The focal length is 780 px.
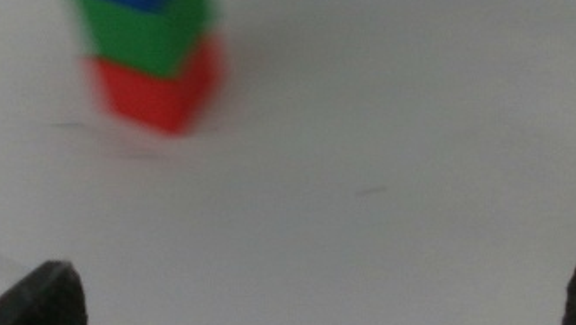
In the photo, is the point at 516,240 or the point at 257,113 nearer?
the point at 516,240

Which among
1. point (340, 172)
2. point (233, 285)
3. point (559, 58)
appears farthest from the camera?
point (559, 58)

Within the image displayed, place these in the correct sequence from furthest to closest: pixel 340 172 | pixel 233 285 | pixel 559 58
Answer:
pixel 559 58 > pixel 340 172 > pixel 233 285

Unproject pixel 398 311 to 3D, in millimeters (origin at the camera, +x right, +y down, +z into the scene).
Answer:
(53, 71, 384)

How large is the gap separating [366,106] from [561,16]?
146mm

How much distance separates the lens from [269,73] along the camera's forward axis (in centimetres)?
46.6

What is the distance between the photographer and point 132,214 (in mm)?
414

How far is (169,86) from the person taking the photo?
0.394m

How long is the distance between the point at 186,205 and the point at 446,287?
0.139 m

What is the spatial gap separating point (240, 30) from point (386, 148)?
0.403ft

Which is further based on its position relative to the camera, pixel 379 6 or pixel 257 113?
pixel 379 6

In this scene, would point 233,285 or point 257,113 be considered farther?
point 257,113

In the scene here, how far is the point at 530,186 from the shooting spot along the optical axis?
1.388ft

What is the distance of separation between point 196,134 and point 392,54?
0.426 feet

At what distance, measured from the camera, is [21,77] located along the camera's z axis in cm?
46.5

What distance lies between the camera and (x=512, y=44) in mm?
479

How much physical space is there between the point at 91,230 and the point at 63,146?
0.057 meters

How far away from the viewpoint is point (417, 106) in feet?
1.483

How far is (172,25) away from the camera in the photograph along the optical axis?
367 mm

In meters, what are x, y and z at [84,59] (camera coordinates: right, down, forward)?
(-0.124, -0.062, 0.473)

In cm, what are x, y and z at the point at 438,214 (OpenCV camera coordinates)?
(7.8, 2.7, 41.3)

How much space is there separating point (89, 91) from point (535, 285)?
0.267 meters

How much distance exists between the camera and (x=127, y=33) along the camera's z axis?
0.368 m
